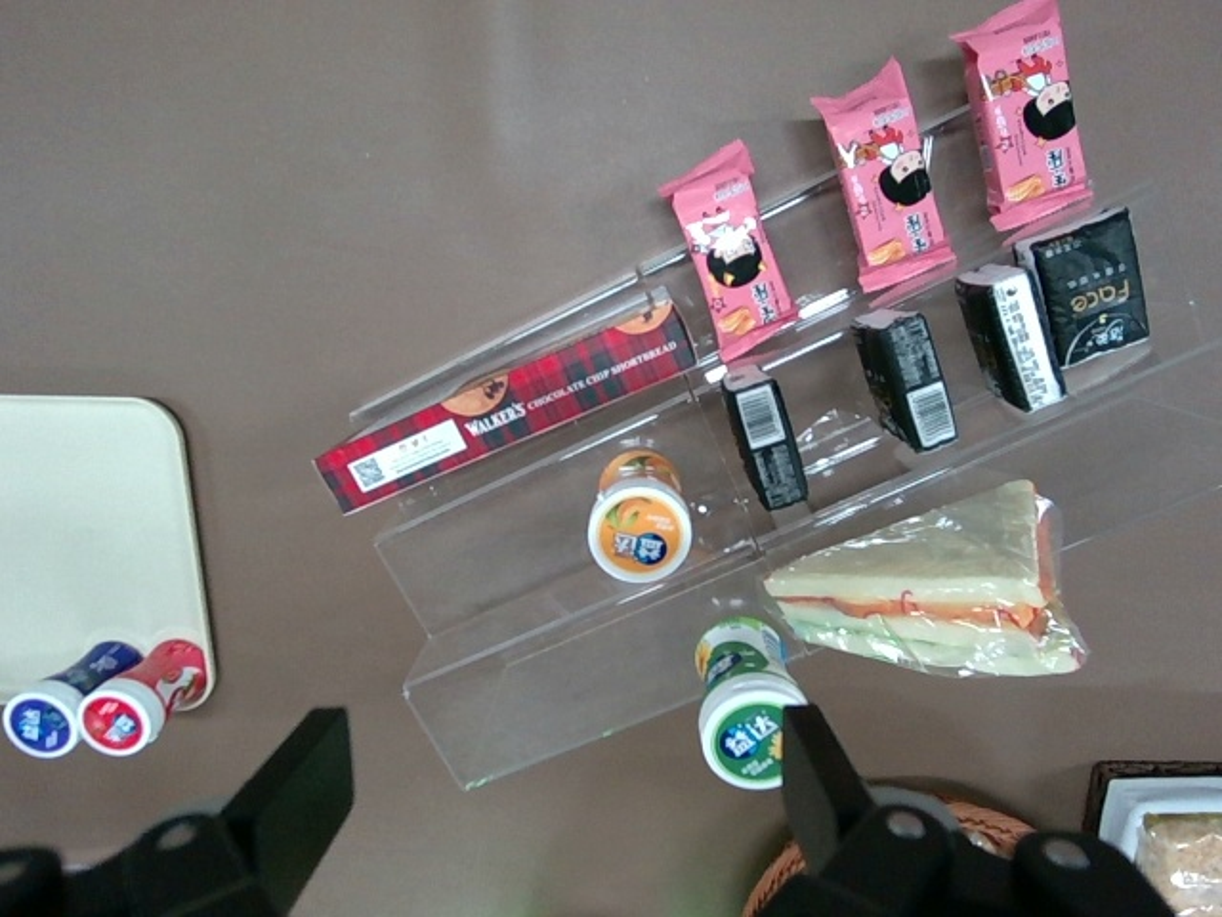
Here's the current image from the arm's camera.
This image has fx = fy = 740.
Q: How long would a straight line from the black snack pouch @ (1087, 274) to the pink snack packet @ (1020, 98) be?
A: I get 4.5 inches.
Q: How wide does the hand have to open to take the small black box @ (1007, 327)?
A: I'd put it at 1.6 inches.
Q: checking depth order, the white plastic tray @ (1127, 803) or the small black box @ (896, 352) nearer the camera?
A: That's the small black box.
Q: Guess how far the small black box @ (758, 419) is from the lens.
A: The camera is 15.6 inches from the small black box @ (758, 419).
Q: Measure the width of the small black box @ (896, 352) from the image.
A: I'd estimate 1.6 inches.
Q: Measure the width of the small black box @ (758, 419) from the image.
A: Probably around 1.2 inches.
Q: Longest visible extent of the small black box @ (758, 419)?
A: About 3.2 inches.
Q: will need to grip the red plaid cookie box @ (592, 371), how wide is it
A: I'd estimate 1.6 inches.
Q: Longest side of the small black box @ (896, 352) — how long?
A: I'd say 3.1 inches.
